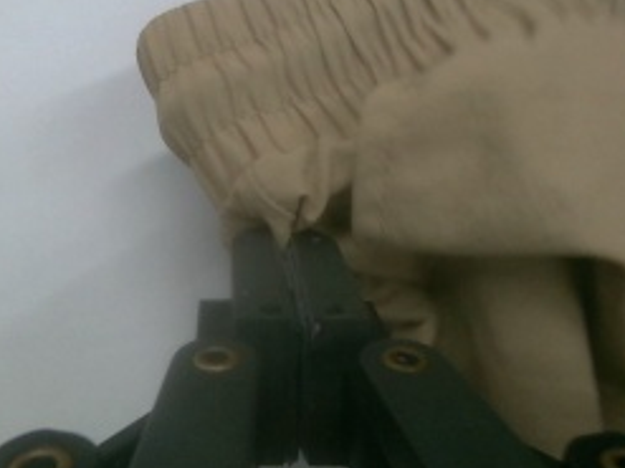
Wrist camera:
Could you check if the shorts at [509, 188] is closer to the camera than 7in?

yep

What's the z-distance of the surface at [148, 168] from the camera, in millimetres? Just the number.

150

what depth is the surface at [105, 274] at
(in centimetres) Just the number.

13.1

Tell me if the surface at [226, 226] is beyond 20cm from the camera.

nope

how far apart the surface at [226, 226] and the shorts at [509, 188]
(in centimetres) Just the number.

5.4

